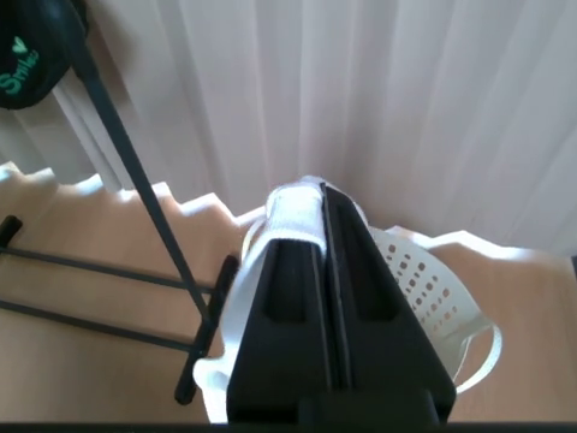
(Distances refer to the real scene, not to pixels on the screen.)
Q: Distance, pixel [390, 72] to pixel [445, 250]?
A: 60.2 centimeters
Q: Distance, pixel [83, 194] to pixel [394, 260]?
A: 105.8 centimeters
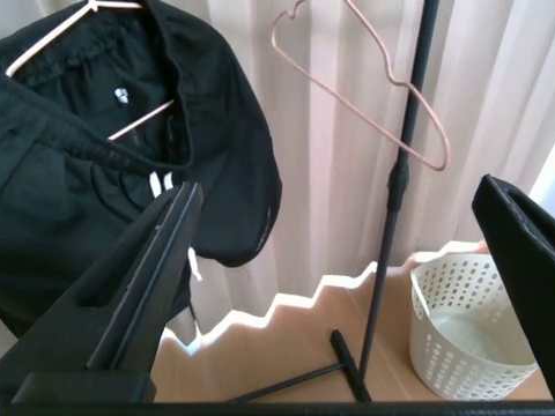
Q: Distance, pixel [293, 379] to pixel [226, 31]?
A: 98.7 centimeters
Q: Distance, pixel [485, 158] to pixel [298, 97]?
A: 71.6 centimeters
